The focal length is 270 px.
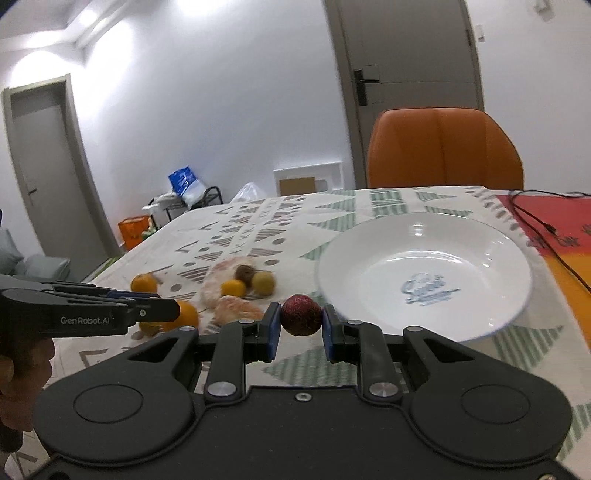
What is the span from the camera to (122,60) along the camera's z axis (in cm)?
161.2

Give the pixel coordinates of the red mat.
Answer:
(554, 211)

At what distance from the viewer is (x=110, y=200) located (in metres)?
2.342

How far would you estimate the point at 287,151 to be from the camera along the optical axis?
5.806 ft

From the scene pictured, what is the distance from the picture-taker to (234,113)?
171.2 centimetres

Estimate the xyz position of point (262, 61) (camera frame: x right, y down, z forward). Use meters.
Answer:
(-0.269, -1.183, 1.496)

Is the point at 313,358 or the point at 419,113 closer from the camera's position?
the point at 313,358

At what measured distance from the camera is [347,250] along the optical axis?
0.966ft

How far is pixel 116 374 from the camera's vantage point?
5.2 centimetres

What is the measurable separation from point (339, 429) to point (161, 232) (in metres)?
0.613

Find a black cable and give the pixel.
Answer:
(548, 228)

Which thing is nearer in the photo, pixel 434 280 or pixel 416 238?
pixel 434 280

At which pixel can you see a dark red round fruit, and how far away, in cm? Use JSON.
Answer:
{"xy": [302, 315], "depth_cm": 12.6}

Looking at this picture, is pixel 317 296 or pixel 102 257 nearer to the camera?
pixel 317 296

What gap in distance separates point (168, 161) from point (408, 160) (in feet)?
6.450

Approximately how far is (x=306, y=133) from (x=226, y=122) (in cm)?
57.9

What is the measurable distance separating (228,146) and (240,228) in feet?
5.180

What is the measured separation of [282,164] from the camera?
182.0 cm

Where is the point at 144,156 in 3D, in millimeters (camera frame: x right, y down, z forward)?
(-1390, -768, 2033)

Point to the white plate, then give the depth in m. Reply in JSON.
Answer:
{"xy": [425, 273], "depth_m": 0.268}

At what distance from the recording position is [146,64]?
1609 millimetres
